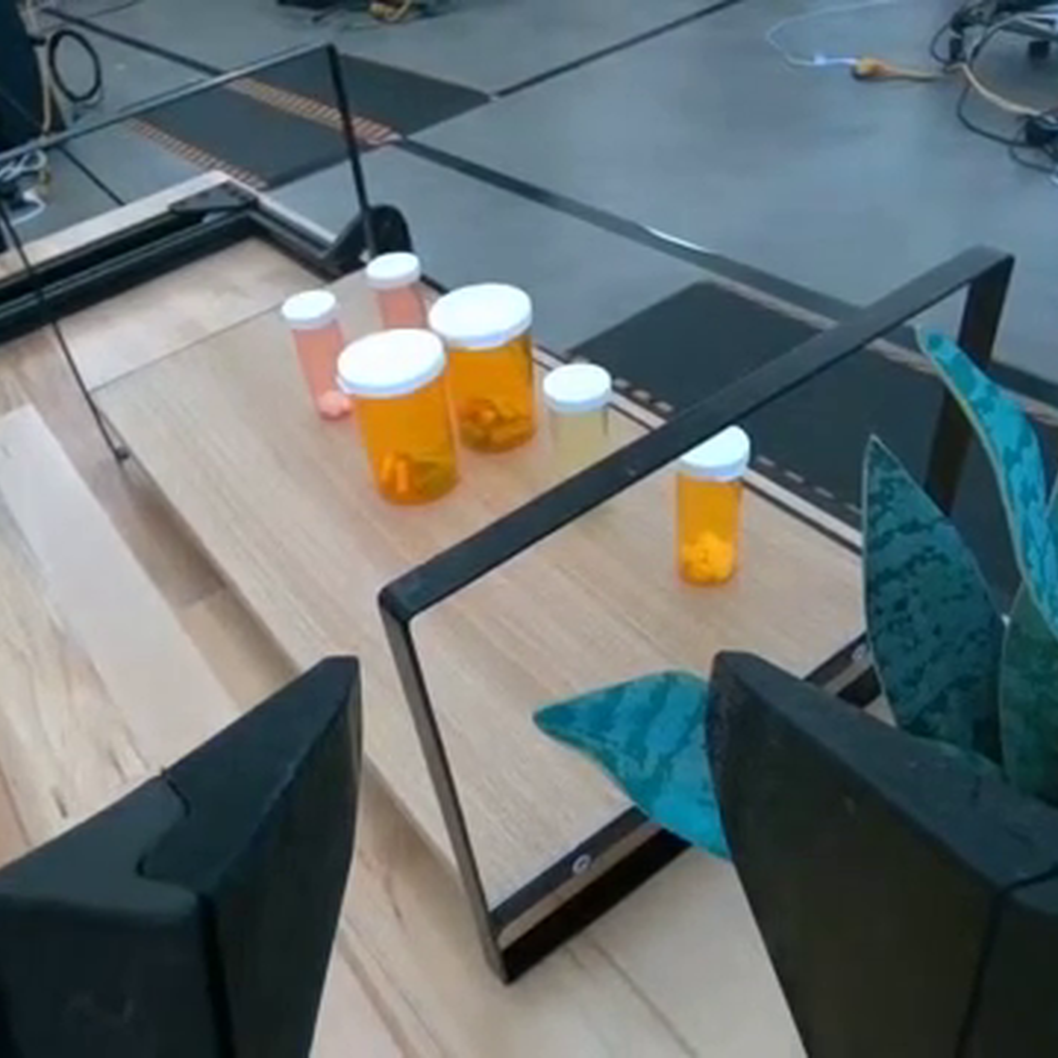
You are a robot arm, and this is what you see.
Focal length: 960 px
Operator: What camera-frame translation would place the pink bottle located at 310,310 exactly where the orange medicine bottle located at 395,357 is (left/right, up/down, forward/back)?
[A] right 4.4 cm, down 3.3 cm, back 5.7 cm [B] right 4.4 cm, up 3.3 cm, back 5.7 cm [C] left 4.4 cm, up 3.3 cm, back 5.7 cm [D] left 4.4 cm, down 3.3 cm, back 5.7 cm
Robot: [A]
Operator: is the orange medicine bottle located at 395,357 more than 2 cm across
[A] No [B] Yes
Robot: [B]
